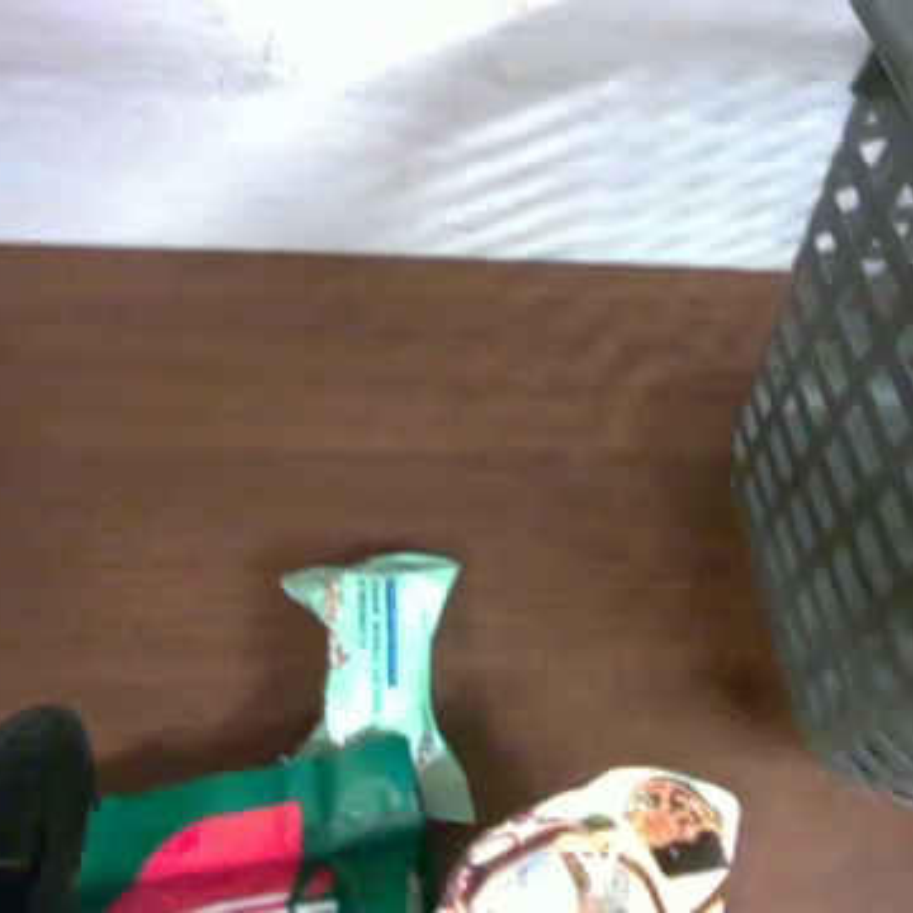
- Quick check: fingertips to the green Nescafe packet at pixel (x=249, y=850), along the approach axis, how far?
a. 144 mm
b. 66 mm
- a.
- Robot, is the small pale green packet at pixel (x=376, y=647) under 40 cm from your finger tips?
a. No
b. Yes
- b.
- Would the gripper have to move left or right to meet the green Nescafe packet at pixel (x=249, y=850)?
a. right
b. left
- b.
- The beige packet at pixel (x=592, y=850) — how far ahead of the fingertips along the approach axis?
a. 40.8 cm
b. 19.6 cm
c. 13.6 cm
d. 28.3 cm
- c.
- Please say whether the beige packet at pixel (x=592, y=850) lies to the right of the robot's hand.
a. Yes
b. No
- a.
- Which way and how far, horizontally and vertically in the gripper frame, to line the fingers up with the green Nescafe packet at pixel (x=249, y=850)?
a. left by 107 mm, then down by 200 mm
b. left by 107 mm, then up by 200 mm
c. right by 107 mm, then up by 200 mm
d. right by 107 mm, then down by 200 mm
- a.
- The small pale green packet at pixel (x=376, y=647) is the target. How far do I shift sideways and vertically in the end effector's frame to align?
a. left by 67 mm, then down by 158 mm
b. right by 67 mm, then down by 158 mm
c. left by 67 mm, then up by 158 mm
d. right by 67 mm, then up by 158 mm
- a.
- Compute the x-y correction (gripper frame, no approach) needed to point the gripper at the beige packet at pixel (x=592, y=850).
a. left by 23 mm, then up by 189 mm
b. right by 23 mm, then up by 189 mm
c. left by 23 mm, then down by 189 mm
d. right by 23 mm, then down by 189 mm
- d.
